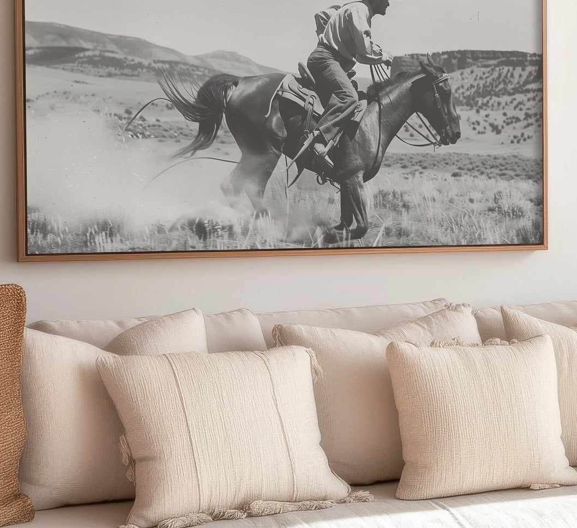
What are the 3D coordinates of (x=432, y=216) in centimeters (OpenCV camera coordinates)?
(44, -14, 309)

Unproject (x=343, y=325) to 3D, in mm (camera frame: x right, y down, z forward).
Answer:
(150, 168, 2792)

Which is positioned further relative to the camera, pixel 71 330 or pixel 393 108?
pixel 393 108

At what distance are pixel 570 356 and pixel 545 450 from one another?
1.11 feet

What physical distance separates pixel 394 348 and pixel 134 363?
629 mm

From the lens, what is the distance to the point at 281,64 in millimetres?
2941

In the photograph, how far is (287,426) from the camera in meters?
2.37

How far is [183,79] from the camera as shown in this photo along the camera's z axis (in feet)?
9.40

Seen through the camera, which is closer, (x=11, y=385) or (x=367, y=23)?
(x=11, y=385)

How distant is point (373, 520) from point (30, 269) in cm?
119

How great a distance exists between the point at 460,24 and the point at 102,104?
112cm

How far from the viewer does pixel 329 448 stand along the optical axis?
255cm

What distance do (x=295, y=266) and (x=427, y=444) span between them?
2.60 ft

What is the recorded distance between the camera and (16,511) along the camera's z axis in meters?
2.24

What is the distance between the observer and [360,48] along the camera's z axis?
301 cm

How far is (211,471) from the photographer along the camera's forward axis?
228 cm

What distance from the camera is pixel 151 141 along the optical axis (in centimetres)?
285

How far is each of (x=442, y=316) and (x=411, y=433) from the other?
0.41 meters

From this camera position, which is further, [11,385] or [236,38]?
[236,38]

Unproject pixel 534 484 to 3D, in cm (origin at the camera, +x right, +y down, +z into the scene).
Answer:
(59, 53, 246)

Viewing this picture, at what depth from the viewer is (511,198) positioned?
124 inches
